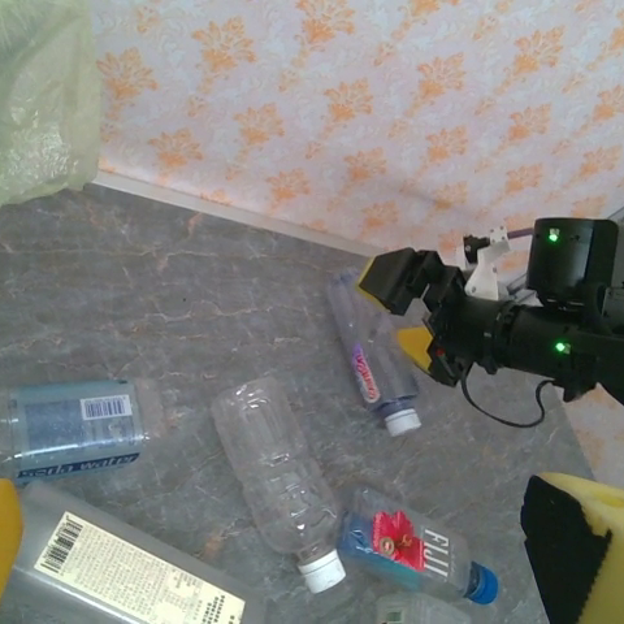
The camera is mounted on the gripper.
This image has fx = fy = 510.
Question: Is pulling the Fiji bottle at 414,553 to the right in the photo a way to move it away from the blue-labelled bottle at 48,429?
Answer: yes

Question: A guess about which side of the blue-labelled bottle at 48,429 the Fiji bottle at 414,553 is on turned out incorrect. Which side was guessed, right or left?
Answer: left

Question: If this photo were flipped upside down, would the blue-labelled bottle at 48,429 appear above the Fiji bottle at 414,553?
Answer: no

